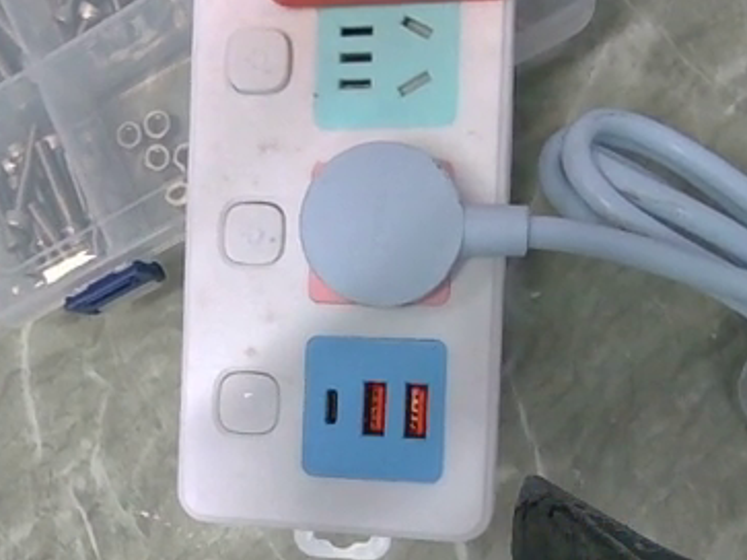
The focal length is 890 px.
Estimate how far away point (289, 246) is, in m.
0.217
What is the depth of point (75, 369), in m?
0.313
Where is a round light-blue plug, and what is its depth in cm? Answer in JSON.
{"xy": [392, 229], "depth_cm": 19.4}
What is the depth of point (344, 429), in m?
0.214
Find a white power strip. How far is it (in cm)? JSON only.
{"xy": [264, 421], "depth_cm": 21.9}
